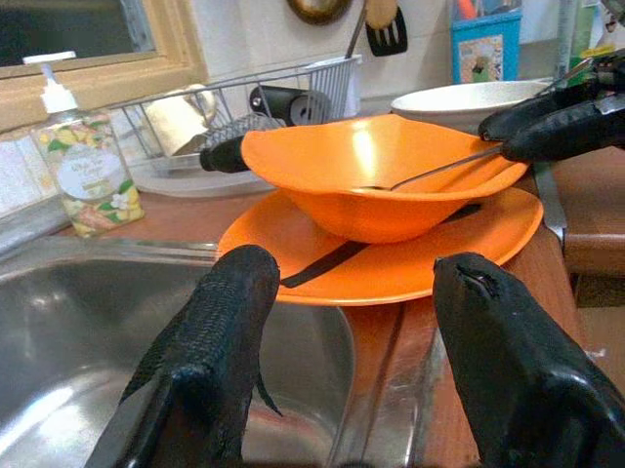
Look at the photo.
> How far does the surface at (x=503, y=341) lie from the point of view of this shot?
Roughly 7cm.
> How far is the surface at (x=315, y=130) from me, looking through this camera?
Roughly 34cm.
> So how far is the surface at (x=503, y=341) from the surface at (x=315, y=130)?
Roughly 30cm.
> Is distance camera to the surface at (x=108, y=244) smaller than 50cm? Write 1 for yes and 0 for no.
1
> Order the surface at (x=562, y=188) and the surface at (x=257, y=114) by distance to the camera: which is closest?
The surface at (x=562, y=188).
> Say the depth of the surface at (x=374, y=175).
Roughly 34cm.
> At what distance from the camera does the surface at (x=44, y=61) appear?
Roughly 38cm.
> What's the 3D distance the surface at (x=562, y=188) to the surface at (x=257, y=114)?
Roughly 49cm.
